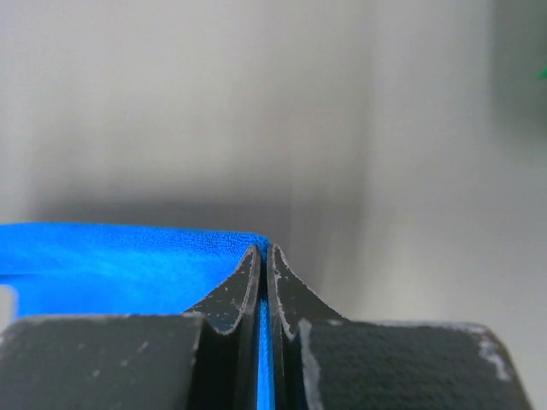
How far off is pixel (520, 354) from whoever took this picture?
About 182 mm.
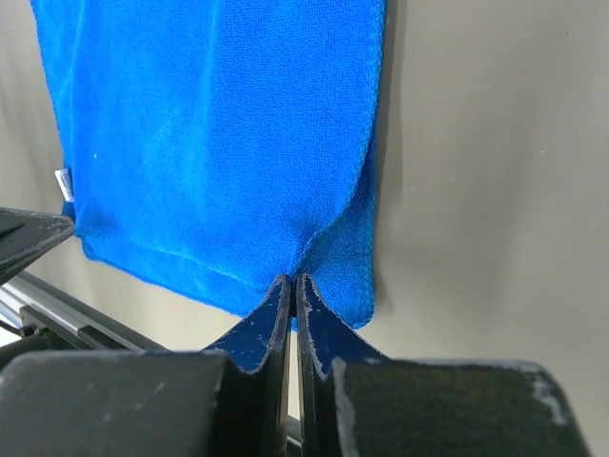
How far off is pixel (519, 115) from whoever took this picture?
About 120 mm.
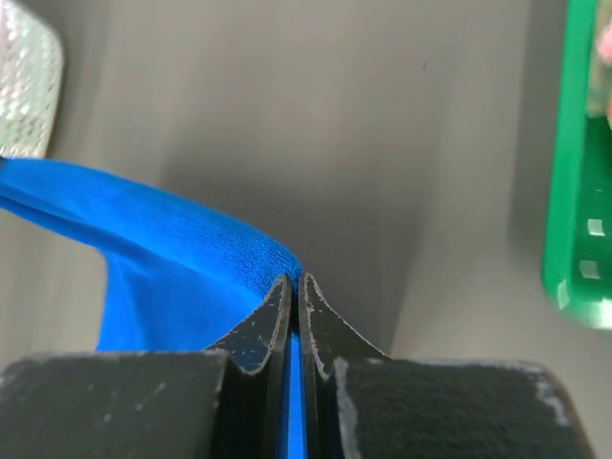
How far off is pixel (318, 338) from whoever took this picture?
About 85 mm.
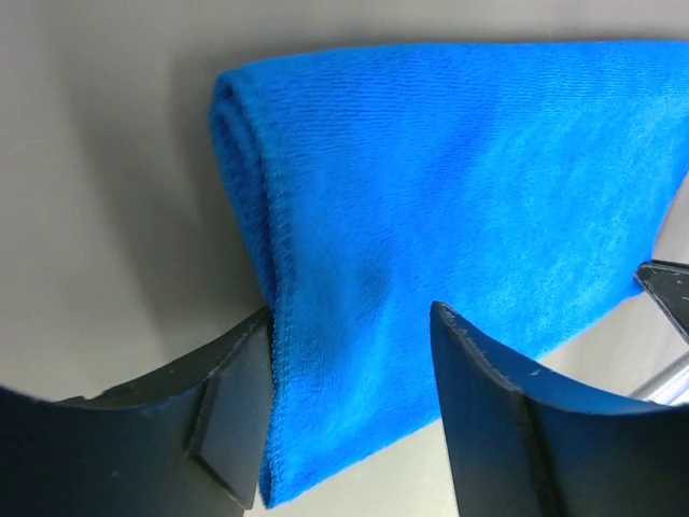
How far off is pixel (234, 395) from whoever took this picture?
About 94 mm.
